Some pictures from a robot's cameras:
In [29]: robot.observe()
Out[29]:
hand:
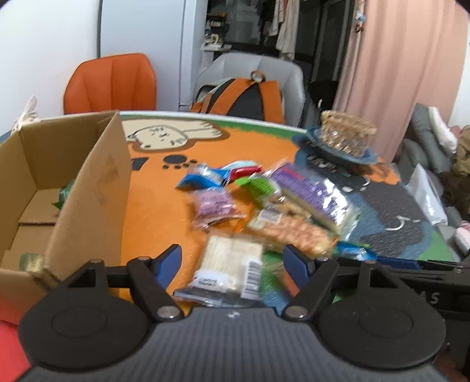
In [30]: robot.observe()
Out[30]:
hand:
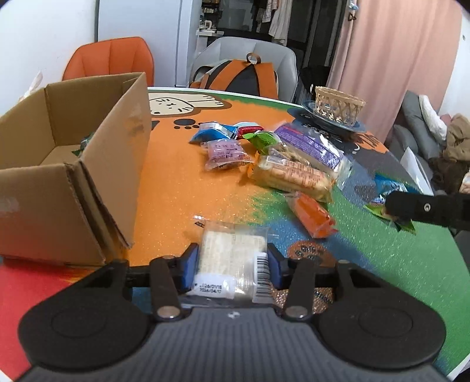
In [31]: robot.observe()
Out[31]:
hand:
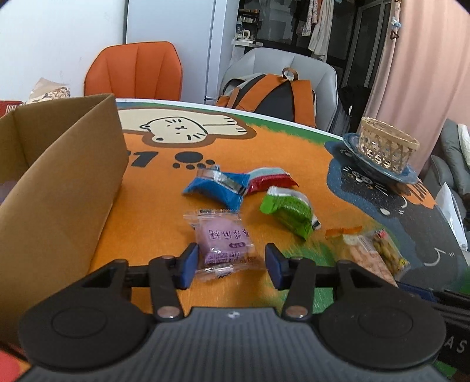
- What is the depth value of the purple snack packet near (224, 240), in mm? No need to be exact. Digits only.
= 148
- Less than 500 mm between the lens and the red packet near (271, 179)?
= Yes
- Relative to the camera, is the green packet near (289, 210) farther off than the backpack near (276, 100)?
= No
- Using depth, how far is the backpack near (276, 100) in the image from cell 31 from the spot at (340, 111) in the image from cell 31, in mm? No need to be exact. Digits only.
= 1147
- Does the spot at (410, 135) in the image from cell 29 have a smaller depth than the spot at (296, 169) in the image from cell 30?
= No
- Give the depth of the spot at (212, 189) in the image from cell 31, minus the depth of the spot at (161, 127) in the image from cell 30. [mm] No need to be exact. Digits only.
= -122
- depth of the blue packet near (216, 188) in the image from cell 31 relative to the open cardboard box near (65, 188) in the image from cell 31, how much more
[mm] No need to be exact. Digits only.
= 104
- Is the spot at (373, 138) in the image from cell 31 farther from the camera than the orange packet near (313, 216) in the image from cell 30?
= Yes
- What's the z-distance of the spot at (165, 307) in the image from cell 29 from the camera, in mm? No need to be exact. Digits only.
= 60
